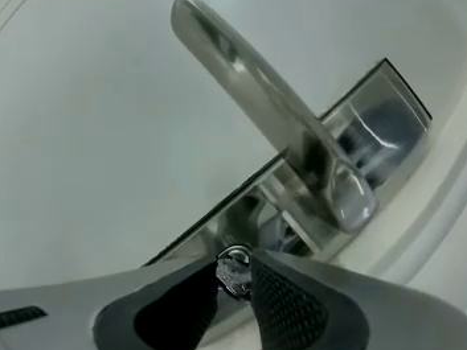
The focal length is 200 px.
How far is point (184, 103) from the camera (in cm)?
14.3
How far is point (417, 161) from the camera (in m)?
0.123
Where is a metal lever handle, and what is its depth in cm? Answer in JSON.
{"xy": [250, 81], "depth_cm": 7.6}
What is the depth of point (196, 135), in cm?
14.0
